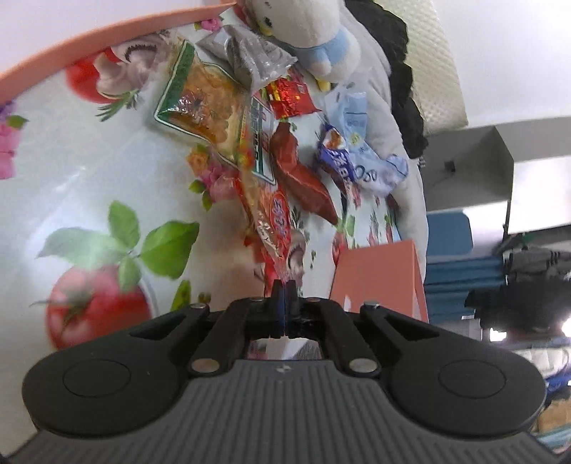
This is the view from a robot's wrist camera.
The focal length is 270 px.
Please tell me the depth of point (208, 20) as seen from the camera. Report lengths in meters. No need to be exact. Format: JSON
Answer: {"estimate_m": 0.22}
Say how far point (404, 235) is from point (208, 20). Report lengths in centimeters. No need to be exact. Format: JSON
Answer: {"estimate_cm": 82}
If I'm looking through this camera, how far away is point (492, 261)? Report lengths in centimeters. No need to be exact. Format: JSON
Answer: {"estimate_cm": 195}
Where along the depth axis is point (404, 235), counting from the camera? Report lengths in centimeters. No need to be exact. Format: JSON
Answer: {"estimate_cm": 83}
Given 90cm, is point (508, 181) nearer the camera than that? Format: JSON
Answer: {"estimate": false}
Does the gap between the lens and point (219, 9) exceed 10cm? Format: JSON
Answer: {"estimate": true}
